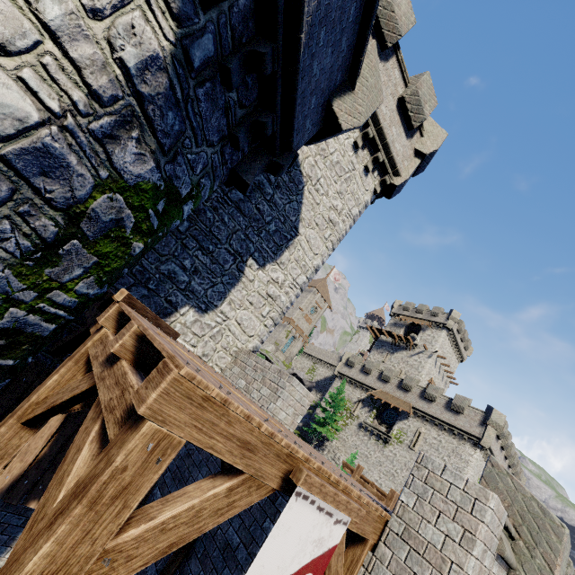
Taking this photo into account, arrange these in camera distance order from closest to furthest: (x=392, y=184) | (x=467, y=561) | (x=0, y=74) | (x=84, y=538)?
1. (x=84, y=538)
2. (x=0, y=74)
3. (x=467, y=561)
4. (x=392, y=184)

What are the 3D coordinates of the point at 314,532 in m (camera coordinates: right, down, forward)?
(0.26, 2.37, 2.78)

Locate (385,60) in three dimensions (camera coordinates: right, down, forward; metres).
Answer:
(3.61, -8.32, 10.55)

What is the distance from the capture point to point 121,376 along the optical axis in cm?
271

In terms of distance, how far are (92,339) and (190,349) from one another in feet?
12.9

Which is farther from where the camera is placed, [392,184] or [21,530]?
[392,184]

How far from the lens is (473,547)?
3387 mm

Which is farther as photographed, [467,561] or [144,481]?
[467,561]

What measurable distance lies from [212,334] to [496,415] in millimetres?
33990

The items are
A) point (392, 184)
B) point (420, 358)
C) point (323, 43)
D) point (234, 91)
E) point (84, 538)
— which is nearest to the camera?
point (84, 538)

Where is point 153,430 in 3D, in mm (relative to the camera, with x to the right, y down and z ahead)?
(-902, 962, 1931)

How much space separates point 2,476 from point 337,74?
9.65m

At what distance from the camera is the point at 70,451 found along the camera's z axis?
2398 mm

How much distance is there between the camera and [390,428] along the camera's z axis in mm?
35531

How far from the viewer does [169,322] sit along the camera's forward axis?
732cm

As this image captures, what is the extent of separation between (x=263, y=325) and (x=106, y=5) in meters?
7.54

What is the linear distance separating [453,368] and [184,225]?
5441 centimetres

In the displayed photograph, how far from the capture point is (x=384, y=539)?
388 centimetres

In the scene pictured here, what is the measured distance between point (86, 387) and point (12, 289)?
1.47m

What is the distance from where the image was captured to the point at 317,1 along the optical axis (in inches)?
162

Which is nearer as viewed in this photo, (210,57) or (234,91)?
(210,57)

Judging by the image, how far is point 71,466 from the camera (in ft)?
7.32

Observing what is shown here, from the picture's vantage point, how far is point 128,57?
2977 mm
